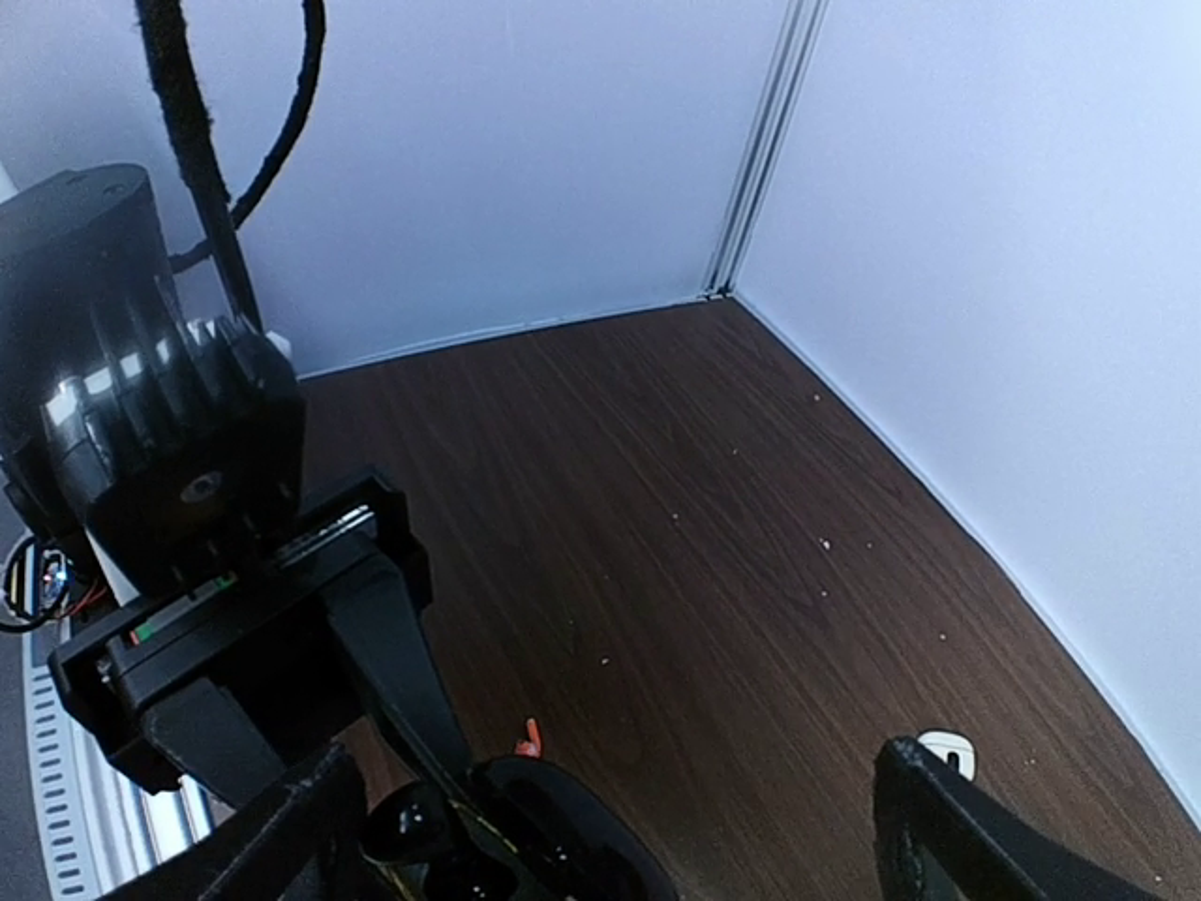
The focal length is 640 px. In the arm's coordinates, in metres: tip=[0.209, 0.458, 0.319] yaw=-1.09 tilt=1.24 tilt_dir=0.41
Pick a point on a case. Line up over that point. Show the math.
Case: pixel (547, 826)
Going straight down, the gripper lands at: (603, 810)
Gap right in the picture ≈ -0.010 m
Gap up in the picture ≈ -0.004 m
Picture right, in the arm's axes = (cos(yaw), sin(yaw)) = (cos(-1.09), sin(-1.09)) = (0.462, -0.887)
Picture up, in the arm's axes = (-sin(yaw), cos(yaw)) = (0.887, 0.462)
Move = gap right × picture right + gap up × picture up = -0.010 × (0.462, -0.887) + (-0.004) × (0.887, 0.462) = (-0.008, 0.007) m
New position = tip + move = (0.209, 0.458) + (-0.008, 0.007) = (0.201, 0.465) m
Distance to move = √((-0.008)² + 0.007²) = 0.011 m
Already lined up (within 0.02 m)? 0.011 < 0.02, so yes
